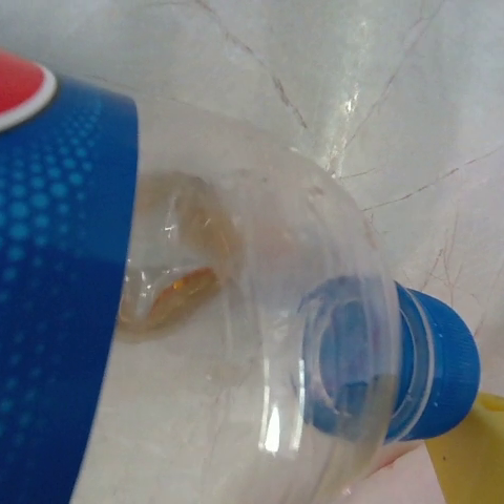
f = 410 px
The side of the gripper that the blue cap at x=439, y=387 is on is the right.
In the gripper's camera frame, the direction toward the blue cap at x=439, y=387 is up.
